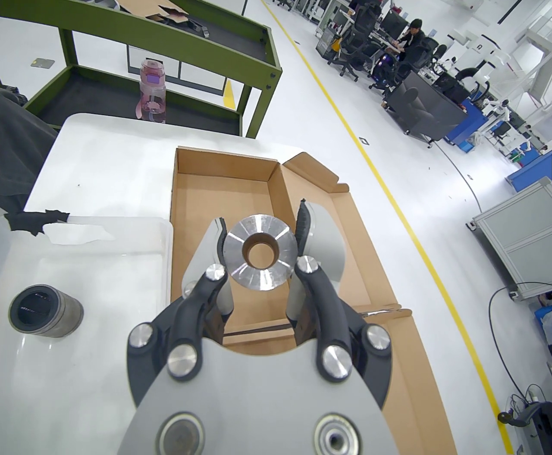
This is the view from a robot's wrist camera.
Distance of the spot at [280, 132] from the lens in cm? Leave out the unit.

175

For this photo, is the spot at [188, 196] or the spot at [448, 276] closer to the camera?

spot at [188, 196]

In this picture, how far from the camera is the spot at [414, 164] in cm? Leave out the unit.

253

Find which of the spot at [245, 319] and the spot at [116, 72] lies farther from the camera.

spot at [116, 72]

